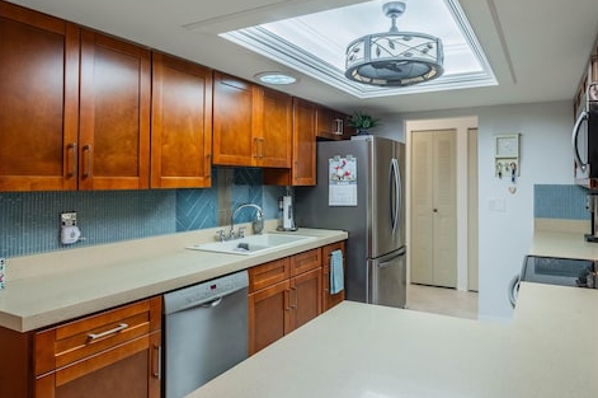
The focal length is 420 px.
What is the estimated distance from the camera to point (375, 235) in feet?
11.2

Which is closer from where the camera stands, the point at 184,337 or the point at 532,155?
the point at 184,337

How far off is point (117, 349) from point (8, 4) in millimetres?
1445

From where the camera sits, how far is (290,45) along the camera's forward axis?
240cm

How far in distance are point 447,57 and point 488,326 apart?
2.15m

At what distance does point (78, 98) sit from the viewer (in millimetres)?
1975

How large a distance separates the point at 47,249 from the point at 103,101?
0.76 meters

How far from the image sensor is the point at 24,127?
182 centimetres

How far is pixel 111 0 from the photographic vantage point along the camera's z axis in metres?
1.68

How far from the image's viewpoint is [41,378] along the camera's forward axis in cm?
156

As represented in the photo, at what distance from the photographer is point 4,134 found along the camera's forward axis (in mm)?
1759

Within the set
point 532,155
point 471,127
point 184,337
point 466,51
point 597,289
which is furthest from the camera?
point 471,127

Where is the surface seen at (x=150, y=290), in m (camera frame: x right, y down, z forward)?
(-0.64, 0.39, 1.92)

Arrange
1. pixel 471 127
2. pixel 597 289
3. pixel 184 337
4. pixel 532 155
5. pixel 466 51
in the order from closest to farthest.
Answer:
pixel 597 289, pixel 184 337, pixel 466 51, pixel 532 155, pixel 471 127

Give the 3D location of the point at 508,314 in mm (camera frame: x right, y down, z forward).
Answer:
(1898, 1042, 3663)

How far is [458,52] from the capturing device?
2747 millimetres

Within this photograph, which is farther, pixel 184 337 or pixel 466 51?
pixel 466 51

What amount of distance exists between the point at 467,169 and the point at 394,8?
3.03m

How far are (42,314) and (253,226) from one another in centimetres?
194

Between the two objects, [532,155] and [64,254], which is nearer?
[64,254]

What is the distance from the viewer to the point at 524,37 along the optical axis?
6.14 feet

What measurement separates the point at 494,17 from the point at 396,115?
2.50 m

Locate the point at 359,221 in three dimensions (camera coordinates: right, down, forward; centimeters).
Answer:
(51, 19, 344)
